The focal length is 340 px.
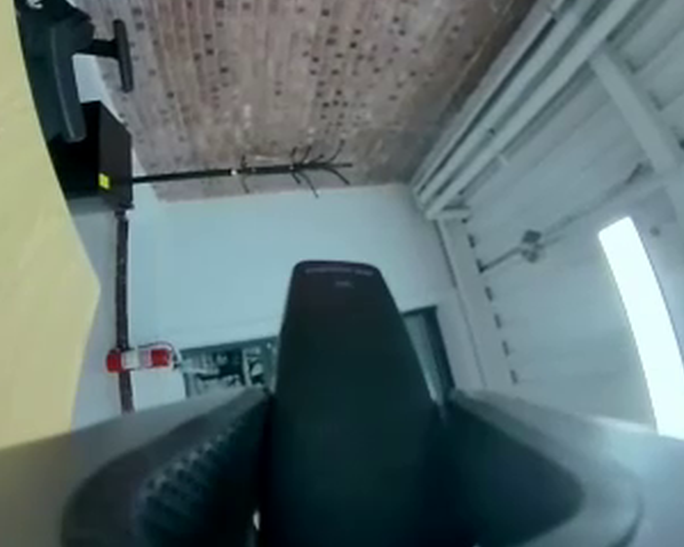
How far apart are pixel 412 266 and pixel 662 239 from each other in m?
1.811

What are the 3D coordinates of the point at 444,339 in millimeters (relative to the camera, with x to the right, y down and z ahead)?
(894, 593, 2946)

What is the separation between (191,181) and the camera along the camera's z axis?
7.739 ft

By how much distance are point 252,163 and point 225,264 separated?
781mm

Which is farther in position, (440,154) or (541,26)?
(440,154)

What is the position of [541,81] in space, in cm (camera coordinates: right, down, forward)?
(105.9, -99.0, 148.2)

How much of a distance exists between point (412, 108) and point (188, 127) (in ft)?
4.566

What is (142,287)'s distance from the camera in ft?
7.682

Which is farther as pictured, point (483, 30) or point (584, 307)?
point (584, 307)

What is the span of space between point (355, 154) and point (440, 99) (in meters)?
0.737

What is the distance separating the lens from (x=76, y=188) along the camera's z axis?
1053 millimetres

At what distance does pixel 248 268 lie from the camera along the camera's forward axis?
2.548 meters

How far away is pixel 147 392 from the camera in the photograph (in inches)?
86.83

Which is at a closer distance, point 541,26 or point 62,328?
point 62,328

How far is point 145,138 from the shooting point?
1.783 meters

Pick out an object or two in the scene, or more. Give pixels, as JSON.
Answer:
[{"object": "black bar", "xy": [342, 433]}]

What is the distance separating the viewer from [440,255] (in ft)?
9.526

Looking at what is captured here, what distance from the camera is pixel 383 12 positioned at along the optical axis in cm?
127.6
